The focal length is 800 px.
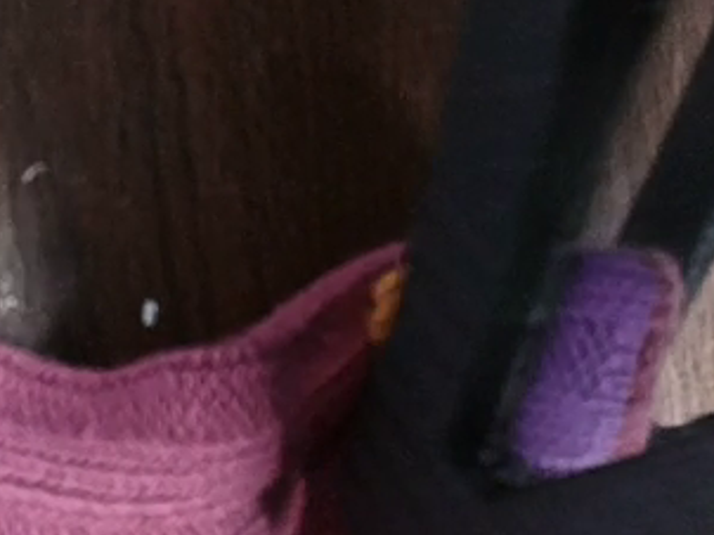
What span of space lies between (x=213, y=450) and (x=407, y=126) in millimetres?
39

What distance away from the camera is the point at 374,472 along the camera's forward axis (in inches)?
2.56

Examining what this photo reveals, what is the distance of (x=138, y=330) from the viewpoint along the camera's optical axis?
0.231ft

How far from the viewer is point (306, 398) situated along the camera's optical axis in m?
0.074

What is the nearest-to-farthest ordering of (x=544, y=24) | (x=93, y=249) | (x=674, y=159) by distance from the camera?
(x=544, y=24) < (x=93, y=249) < (x=674, y=159)

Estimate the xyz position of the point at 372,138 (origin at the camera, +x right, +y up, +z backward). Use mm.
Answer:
(2, 13, -82)

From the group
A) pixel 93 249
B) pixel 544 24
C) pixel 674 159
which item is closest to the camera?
pixel 544 24

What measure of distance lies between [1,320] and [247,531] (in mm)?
30

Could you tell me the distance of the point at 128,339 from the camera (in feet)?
0.230

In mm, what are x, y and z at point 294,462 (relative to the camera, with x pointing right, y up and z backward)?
(-6, -19, -75)

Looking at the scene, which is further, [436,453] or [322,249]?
[322,249]

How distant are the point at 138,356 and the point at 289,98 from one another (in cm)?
2.8

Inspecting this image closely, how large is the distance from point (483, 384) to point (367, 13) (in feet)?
0.137

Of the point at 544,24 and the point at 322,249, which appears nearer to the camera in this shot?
the point at 544,24

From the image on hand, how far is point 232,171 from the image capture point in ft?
0.242

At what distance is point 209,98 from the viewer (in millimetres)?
72

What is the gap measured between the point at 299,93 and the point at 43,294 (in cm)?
3.1

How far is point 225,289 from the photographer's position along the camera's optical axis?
0.245ft

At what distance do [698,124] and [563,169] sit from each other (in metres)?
0.044

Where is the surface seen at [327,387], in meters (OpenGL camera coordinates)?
(-0.003, -0.011, -0.075)

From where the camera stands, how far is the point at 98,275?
68mm

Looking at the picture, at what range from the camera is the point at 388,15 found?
8.1 centimetres
